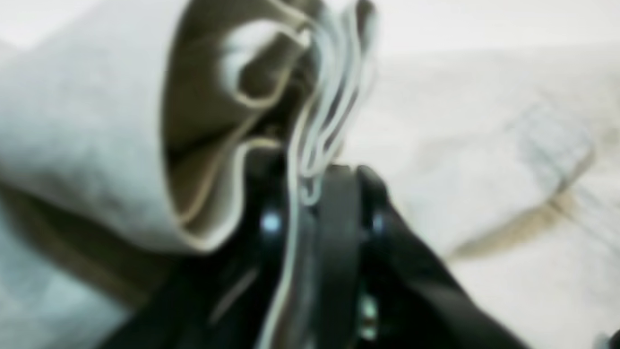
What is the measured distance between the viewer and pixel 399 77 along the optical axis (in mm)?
185

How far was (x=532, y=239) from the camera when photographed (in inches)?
6.76

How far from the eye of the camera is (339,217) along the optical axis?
99mm

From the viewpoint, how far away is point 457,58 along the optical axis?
0.20 m

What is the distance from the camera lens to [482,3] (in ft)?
0.69

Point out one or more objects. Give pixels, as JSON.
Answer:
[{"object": "t-shirt", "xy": [88, 133]}]
